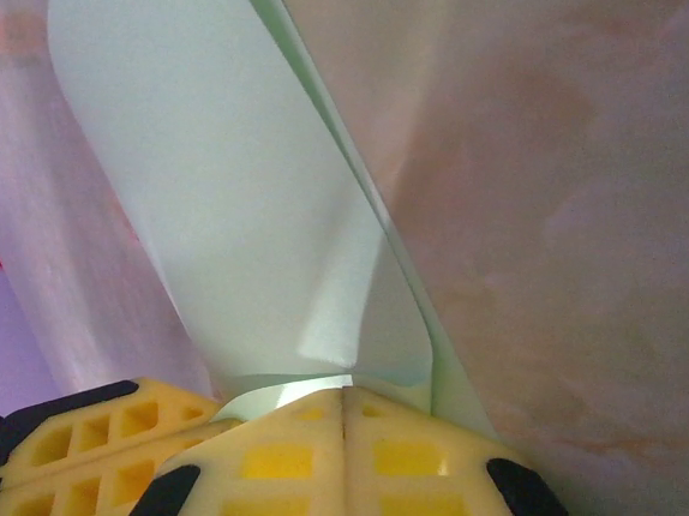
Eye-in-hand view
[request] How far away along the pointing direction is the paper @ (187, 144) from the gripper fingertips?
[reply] The paper @ (187, 144) is 3.3 centimeters ahead.
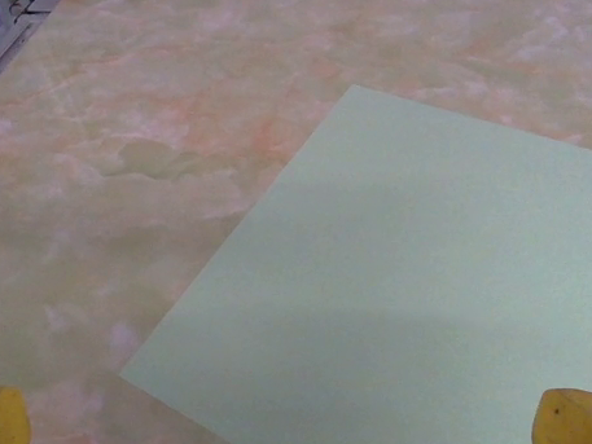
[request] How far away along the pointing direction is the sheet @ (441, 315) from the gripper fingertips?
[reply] The sheet is 8.0 centimeters ahead.
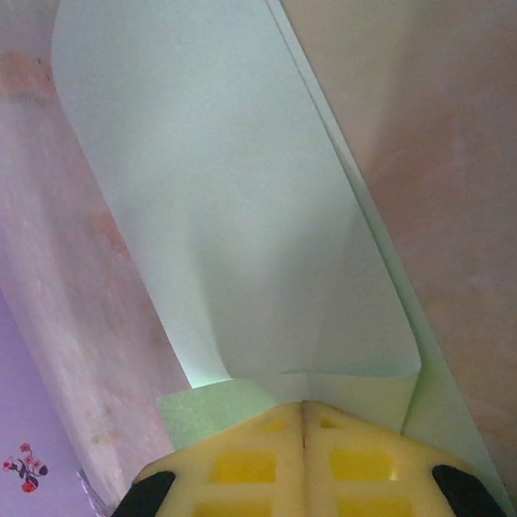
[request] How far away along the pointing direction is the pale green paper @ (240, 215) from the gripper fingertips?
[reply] The pale green paper @ (240, 215) is 1.5 centimeters ahead.
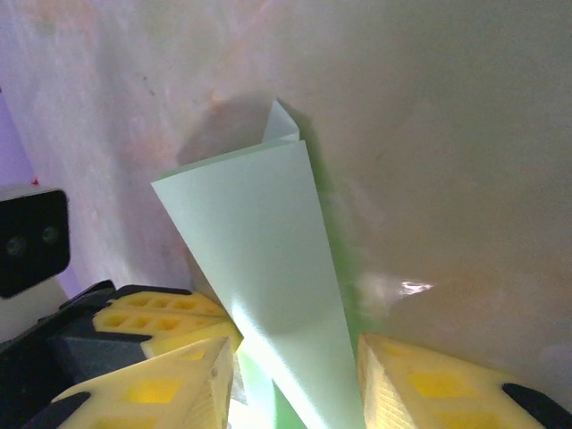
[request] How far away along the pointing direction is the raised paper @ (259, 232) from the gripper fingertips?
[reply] The raised paper @ (259, 232) is 2.1 centimeters ahead.
